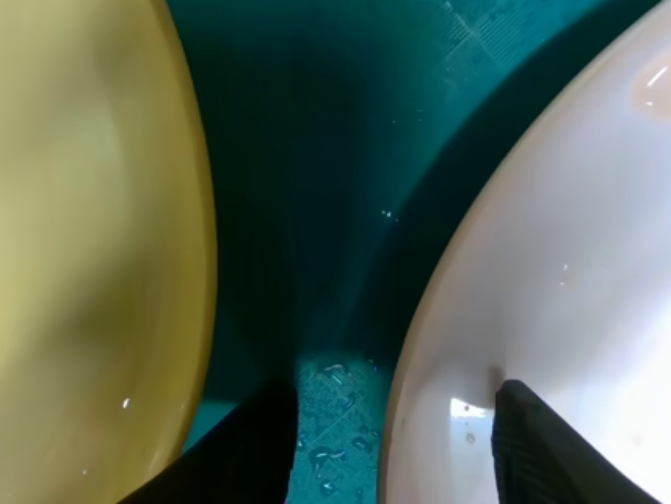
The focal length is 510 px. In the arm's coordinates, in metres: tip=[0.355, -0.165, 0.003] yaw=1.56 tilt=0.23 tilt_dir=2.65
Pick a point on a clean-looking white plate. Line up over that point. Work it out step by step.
Clean-looking white plate: at (663, 281)
Spot straight below the gripper: (390, 399)
Gap right in the picture ≈ 0.055 m
Gap up in the picture ≈ 0.020 m
Picture right, in the arm's axes = (cos(yaw), sin(yaw)) = (cos(1.56), sin(1.56)) = (0.011, 1.000)
Picture up, in the arm's axes = (-sin(yaw), cos(yaw)) = (-1.000, 0.011)
Move = gap right × picture right + gap up × picture up = 0.055 × (0.011, 1.000) + 0.020 × (-1.000, 0.011) = (-0.019, 0.055) m
Target = tip + move = (0.355, -0.165) + (-0.019, 0.055) = (0.336, -0.110) m
Distance to move = √((-0.019)² + 0.055²) = 0.058 m
Lined up before the move (within 0.02 m)? 0.058 ≥ 0.02, so no
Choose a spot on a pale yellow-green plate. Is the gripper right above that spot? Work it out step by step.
Pale yellow-green plate: at (46, 134)
Spot straight below the gripper: (390, 399)
Gap right in the picture ≈ -0.054 m
Gap up in the picture ≈ 0.049 m
Picture right, in the arm's axes = (cos(yaw), sin(yaw)) = (cos(1.56), sin(1.56)) = (0.011, 1.000)
Picture up, in the arm's axes = (-sin(yaw), cos(yaw)) = (-1.000, 0.011)
Move = gap right × picture right + gap up × picture up = -0.054 × (0.011, 1.000) + 0.049 × (-1.000, 0.011) = (-0.050, -0.053) m
Target = tip + move = (0.355, -0.165) + (-0.050, -0.053) = (0.305, -0.218) m
Distance to move = √((-0.050)² + (-0.053)²) = 0.073 m
Lined up (within 0.02 m)? 0.073 ≥ 0.02, so no
